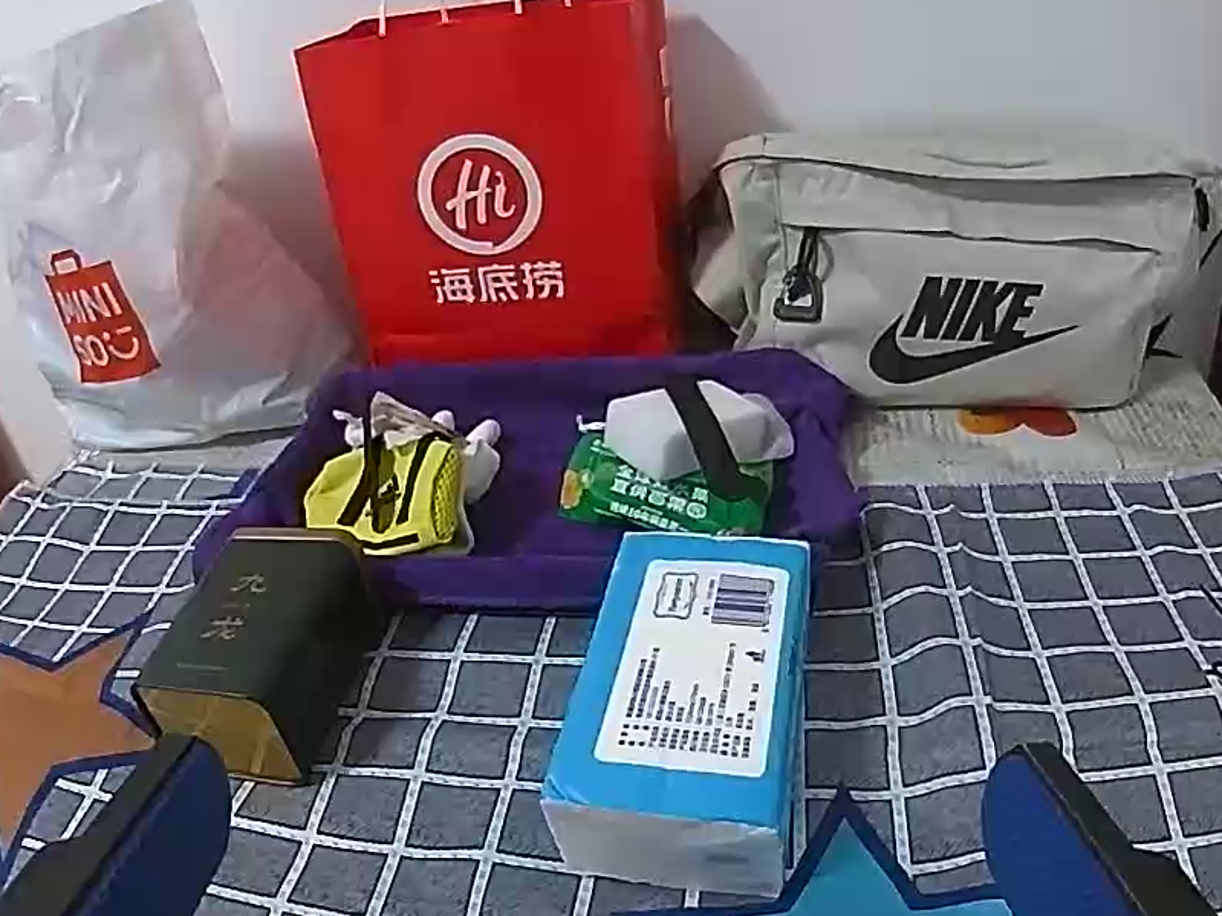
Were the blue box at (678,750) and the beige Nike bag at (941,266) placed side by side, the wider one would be the beige Nike bag.
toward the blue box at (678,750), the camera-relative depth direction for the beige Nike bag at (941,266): closer
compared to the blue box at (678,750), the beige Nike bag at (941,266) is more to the right in this shot.
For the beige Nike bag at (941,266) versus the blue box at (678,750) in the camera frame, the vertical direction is up.
